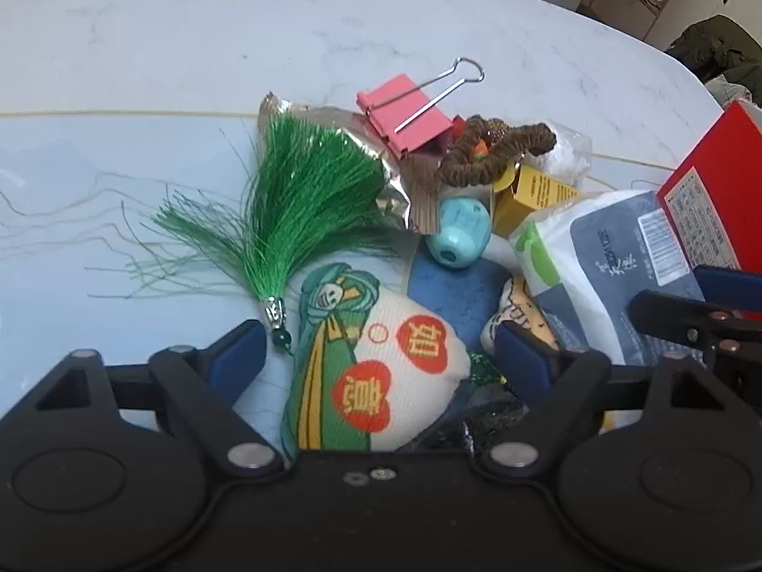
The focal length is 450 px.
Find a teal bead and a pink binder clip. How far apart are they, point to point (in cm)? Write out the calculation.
Teal bead: pixel (458, 230), depth ≈ 20.7 cm
Pink binder clip: pixel (401, 111), depth ≈ 22.9 cm
Difference across the image ≈ 6.7 cm
Depth difference = 22.9 - 20.7 = 2.2 cm
Straight-line distance = √(difference across the image² + depth difference²) = √(6.7² + 2.2²) = 7.1 cm
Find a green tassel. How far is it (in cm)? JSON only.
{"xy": [303, 197], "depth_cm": 17.8}
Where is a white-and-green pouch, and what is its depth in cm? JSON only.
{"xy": [381, 371], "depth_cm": 13.7}
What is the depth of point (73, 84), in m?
0.23
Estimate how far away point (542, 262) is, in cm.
17.9
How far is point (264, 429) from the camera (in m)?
0.15
